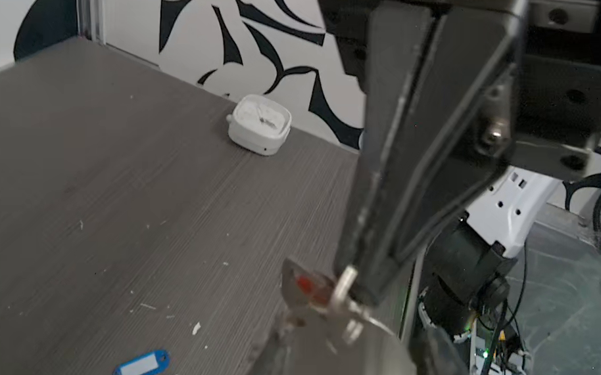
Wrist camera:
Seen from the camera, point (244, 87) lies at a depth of eight hundred seventy-two millimetres.
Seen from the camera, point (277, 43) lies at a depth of seven hundred ninety millimetres.
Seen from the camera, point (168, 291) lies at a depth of five hundred thirty-four millimetres.
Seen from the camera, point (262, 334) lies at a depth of five hundred nineteen millimetres.
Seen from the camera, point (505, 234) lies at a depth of four hundred forty-two millimetres.
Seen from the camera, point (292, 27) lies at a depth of seven hundred sixty-one millimetres.
